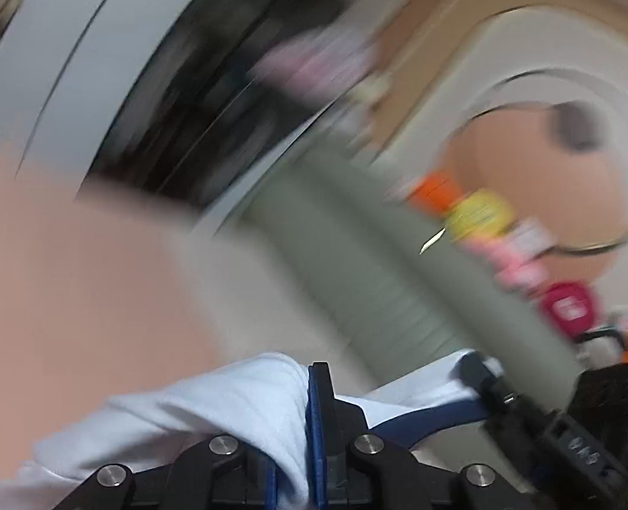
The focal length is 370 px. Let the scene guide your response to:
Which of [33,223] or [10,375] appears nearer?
[10,375]

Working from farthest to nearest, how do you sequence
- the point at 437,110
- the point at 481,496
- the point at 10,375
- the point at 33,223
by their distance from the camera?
the point at 437,110 → the point at 33,223 → the point at 10,375 → the point at 481,496

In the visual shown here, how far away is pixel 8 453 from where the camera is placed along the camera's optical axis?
13.09 inches

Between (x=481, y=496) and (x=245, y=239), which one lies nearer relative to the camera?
(x=481, y=496)

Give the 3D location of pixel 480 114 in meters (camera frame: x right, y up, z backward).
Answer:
(0.554, 0.472, -1.065)

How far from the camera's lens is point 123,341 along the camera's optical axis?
2.300 feet

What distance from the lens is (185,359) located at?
792 millimetres

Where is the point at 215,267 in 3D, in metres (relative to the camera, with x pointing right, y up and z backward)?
(-0.318, -0.040, -1.152)

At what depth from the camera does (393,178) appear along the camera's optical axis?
1.194 metres

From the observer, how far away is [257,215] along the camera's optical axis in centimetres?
135.3

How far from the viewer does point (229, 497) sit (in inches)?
2.71

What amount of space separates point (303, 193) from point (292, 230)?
0.451ft

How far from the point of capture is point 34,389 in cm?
45.6

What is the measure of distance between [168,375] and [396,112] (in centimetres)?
110.3

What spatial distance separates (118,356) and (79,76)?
1085mm

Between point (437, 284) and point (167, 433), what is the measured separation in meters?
0.984

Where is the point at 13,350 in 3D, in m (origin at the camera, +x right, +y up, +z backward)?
(-0.538, -0.163, -0.475)

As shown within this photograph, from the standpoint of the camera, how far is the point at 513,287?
930 millimetres

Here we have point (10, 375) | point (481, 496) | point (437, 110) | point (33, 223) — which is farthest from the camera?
point (437, 110)

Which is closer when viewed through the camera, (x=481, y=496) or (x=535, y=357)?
(x=481, y=496)

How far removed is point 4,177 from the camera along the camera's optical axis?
31.71 inches

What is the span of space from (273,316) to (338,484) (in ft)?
3.386

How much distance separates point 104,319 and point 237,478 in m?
0.787
